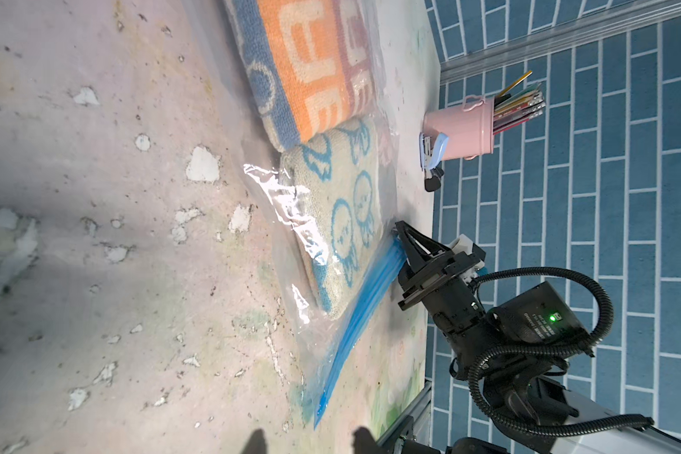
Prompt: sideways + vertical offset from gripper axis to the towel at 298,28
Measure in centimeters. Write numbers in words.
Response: left: one centimetre, up: thirteen centimetres

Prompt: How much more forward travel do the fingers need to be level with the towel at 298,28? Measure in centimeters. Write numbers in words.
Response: fifteen centimetres

